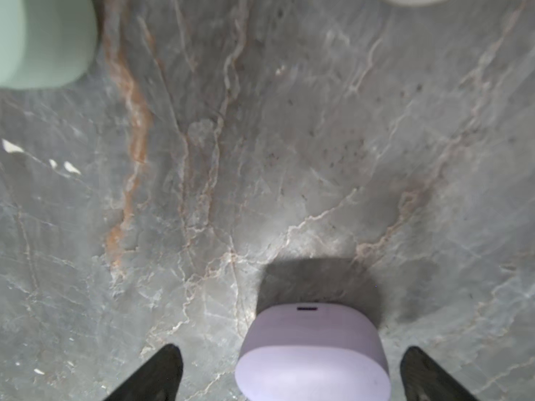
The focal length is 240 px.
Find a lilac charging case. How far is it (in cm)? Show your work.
Location: (311, 370)
Endpoints: (238, 361), (386, 361)
Size in pixels = 386 − 238 = 148 px
Physical size ≈ 5.5 cm
Depth = focal length × physical size / size in pixels = 240 × 5.5 / 148 = 8.9 cm
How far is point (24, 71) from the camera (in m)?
0.062
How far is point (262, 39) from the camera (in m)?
0.070
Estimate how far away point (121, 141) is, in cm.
8.9
